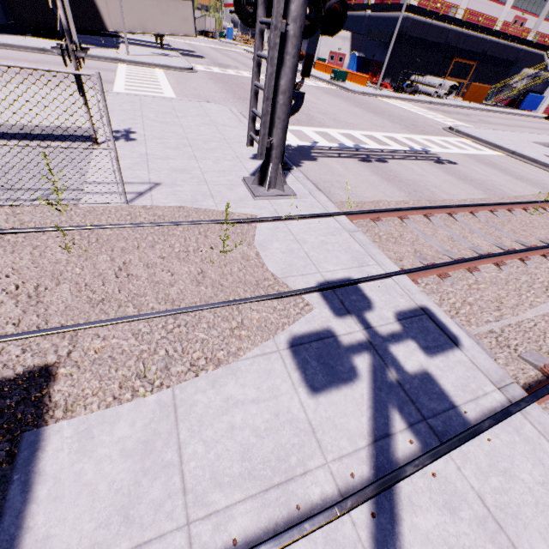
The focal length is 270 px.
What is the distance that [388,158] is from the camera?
38.1 ft

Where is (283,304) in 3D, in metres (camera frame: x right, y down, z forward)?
(0.13, 0.43, 3.97)

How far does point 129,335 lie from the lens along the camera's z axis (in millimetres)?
3129

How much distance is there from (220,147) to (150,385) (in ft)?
25.4

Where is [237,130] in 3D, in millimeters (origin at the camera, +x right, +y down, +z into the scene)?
(-1407, -5418, 10352)

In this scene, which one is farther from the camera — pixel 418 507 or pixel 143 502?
pixel 418 507

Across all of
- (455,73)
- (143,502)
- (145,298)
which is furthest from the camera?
(455,73)

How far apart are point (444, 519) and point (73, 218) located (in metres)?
6.18

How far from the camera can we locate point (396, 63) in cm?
3781

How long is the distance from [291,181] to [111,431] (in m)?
6.65

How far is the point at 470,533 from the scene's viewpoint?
2326 millimetres

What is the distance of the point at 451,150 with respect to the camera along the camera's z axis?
14602 millimetres

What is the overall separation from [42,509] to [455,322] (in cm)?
542

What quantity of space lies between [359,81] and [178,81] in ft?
79.1

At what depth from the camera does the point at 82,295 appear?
348 cm

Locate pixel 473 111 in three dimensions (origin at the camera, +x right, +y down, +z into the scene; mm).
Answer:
(23331, -19199, 32250)

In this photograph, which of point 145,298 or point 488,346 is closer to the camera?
point 145,298

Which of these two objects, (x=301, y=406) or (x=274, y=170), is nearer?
(x=301, y=406)

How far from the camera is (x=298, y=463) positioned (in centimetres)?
252

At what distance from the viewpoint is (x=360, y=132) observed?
573 inches

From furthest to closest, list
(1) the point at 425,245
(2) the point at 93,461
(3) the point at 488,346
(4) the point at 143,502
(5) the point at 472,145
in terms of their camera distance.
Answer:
(5) the point at 472,145 → (1) the point at 425,245 → (3) the point at 488,346 → (2) the point at 93,461 → (4) the point at 143,502

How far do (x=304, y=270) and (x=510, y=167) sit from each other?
15.4 meters

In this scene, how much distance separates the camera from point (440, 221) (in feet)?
24.1
